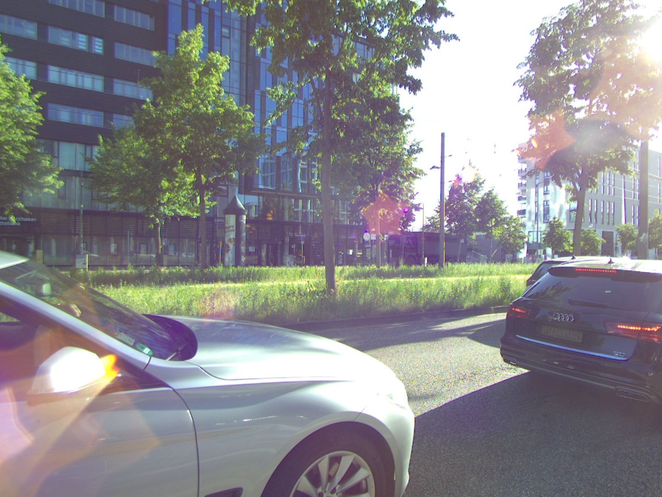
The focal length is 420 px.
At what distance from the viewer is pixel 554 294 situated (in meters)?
4.38

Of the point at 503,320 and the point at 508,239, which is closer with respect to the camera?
the point at 503,320

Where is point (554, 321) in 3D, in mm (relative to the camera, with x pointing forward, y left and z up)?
(4287, -2268, -710)

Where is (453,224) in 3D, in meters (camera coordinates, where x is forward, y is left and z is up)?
(45.24, -13.21, 2.55)

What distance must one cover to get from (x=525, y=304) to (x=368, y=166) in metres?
19.3

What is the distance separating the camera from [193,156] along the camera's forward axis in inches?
698

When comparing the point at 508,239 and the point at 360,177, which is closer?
the point at 360,177

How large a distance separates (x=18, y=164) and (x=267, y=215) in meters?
29.6

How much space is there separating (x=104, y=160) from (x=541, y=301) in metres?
28.2

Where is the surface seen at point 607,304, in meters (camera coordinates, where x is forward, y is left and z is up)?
(4.02, -2.62, -0.51)

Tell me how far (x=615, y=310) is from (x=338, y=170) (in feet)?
61.5

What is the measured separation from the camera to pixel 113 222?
39.5 m

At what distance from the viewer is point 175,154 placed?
1767cm

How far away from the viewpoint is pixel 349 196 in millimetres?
21890

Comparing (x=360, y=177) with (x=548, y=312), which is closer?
(x=548, y=312)

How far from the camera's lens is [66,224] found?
123ft

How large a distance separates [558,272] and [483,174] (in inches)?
1653

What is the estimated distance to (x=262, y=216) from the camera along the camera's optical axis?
47.0 metres

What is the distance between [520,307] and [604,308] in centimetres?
91

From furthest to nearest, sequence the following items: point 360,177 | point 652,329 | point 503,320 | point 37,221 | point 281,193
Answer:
1. point 281,193
2. point 37,221
3. point 360,177
4. point 503,320
5. point 652,329

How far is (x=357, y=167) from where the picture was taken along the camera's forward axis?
71.6 feet

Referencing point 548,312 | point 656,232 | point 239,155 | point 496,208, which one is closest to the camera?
point 548,312

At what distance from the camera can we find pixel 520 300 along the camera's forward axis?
4865 mm
